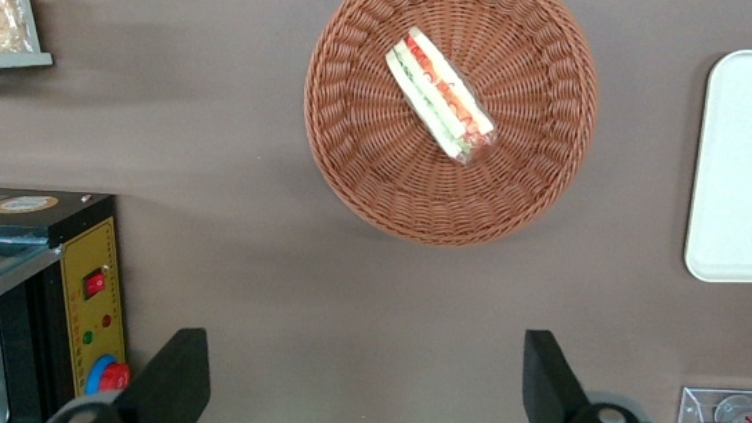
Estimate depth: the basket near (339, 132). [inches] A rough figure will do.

23 in.

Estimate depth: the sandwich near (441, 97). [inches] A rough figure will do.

19 in.

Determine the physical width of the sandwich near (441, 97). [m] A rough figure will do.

0.05 m.

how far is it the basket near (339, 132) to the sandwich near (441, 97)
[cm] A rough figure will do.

14 cm.

